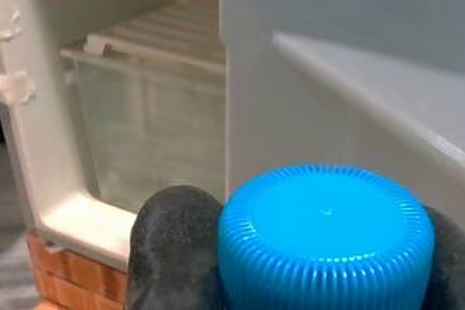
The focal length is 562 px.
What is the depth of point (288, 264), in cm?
6.6
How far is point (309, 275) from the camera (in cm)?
6.5
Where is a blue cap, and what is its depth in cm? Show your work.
Pixel: (324, 243)
Edge pixels: (219, 270), (430, 270)
Size in pixels = 430 - 219 = 211 px
Real size ≈ 2.7 cm
Depth = focal length × real size / size in pixels = 562 × 2.7 / 211 = 7.2 cm
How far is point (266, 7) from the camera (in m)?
0.321
